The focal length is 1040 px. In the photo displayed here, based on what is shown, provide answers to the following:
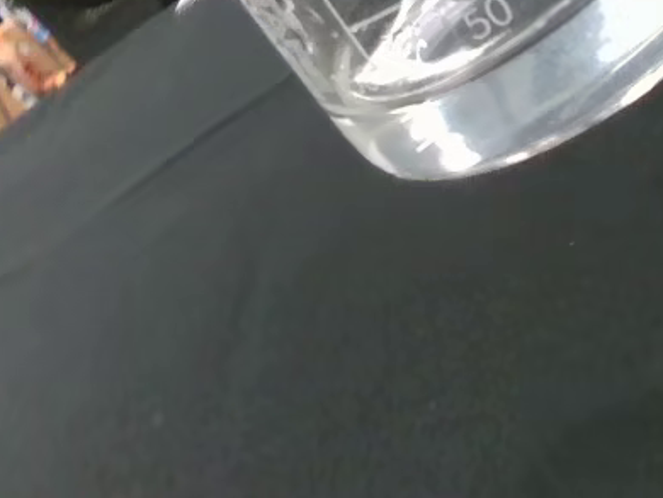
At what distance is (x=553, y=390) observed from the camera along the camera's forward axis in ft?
0.621

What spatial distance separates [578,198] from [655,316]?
4.9 centimetres

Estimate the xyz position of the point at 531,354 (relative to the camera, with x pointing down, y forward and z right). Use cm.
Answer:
(2.0, 20.1, 3.8)

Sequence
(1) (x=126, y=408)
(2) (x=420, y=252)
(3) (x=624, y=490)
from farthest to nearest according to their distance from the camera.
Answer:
(1) (x=126, y=408)
(2) (x=420, y=252)
(3) (x=624, y=490)

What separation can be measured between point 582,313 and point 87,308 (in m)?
0.228

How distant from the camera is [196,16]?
66.3 cm

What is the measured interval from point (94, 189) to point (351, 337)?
28.7cm

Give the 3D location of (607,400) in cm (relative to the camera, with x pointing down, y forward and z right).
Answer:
(2.6, 17.9, 4.7)

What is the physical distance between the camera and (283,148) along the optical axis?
374mm

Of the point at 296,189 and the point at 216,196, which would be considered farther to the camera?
the point at 216,196

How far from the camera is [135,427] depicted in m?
0.285

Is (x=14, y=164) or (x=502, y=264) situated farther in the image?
(x=14, y=164)

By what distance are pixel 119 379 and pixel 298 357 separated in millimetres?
82

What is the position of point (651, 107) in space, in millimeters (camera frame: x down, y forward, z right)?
(-32, 238, 72)

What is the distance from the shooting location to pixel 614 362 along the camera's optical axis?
185mm

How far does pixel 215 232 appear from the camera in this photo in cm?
35.7

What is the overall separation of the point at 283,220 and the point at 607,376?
0.160 meters

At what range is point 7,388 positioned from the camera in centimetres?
37.2

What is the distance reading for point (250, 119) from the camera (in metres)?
0.426

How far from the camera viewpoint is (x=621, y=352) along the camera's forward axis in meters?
0.186

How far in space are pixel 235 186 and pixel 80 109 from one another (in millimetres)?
333

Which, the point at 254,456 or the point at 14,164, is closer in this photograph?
the point at 254,456

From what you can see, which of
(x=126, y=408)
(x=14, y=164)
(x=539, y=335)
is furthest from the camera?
(x=14, y=164)
